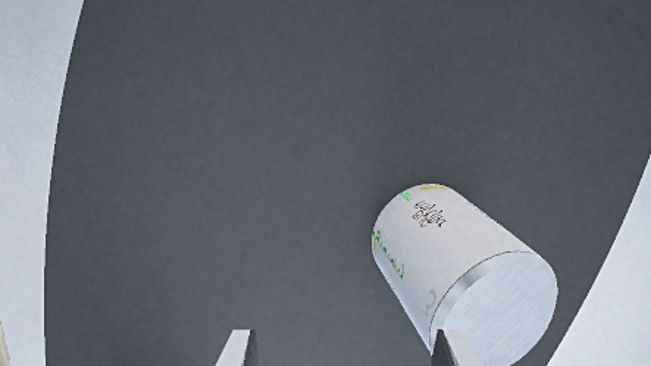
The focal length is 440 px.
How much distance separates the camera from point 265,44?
0.24 m

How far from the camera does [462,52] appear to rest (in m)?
0.27

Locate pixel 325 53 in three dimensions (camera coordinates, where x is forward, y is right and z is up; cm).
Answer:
(25.1, 0.0, 7.5)

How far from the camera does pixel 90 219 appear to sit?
0.25 metres

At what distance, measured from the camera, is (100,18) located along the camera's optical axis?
0.22 meters

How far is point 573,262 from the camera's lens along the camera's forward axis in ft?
1.11

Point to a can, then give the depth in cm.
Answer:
(463, 274), 18.8 cm

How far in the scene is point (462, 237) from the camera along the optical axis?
0.689 ft

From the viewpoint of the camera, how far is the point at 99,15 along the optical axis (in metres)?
0.22

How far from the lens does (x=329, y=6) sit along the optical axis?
0.799 ft

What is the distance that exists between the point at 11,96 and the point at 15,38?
3.5 cm

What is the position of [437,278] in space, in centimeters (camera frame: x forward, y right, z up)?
(20.0, 5.2, -4.4)
